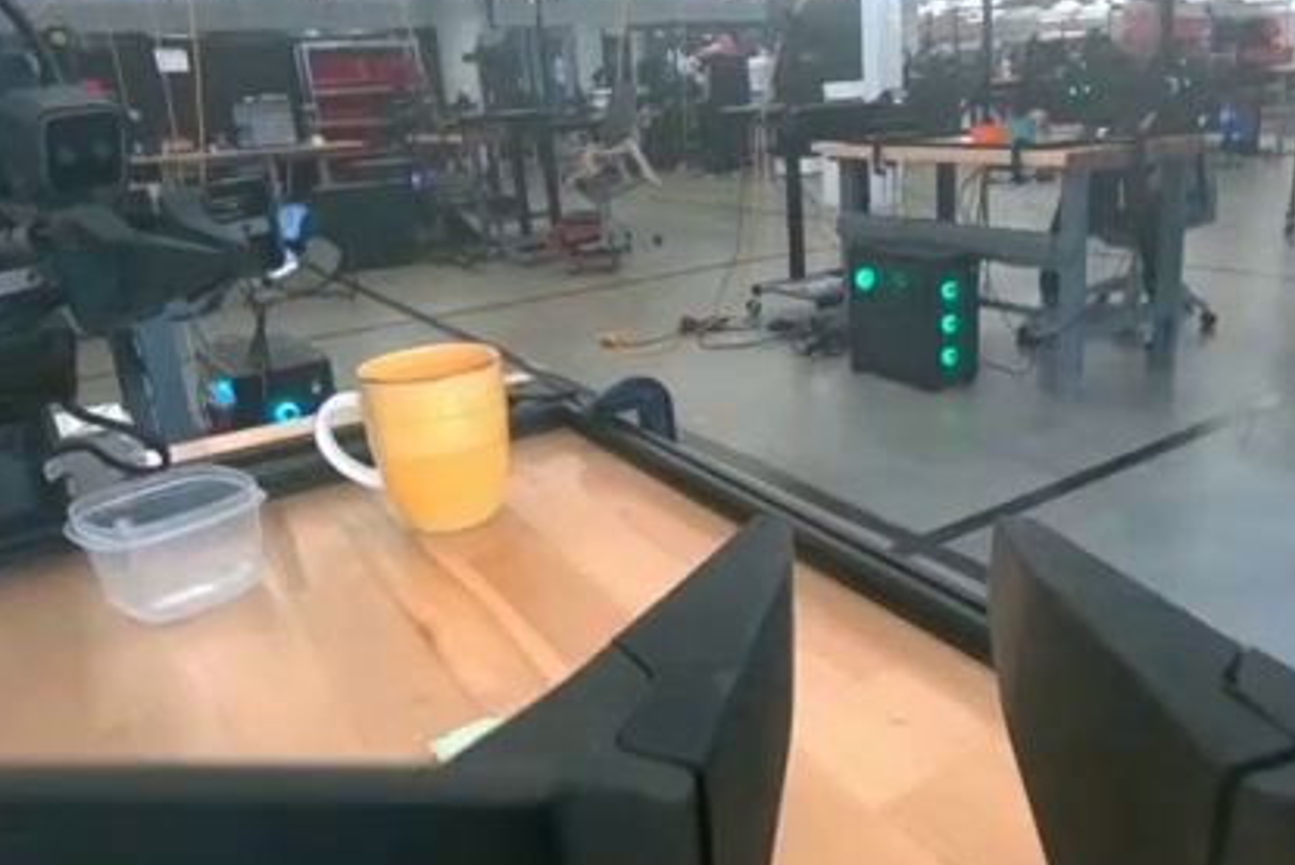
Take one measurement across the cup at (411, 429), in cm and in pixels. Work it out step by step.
Physical size ≈ 10.9 cm
Opposite edges: (411, 351), (411, 526)
Size in pixels = 526 - 351 = 175 px
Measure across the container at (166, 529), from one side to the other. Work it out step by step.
Physical size ≈ 7.9 cm
Opposite edges: (156, 477), (190, 613)
Size in pixels = √((190 - 156)² + (613 - 477)²) = 140 px
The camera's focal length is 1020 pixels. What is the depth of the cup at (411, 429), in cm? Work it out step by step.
Distance = focal length × physical size / size in pixels = 1020 × 10.9 / 175 = 63.5 cm
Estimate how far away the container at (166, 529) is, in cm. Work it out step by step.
Distance = focal length × physical size / size in pixels = 1020 × 7.9 / 140 = 57.6 cm
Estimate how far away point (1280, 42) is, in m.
4.37
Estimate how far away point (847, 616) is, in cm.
51.3
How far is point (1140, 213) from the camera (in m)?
3.73
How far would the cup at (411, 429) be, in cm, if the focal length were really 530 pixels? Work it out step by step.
Distance = focal length × physical size / size in pixels = 530 × 10.9 / 175 = 33.0 cm
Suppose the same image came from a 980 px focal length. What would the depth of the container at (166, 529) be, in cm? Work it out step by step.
Distance = focal length × physical size / size in pixels = 980 × 7.9 / 140 = 55.3 cm
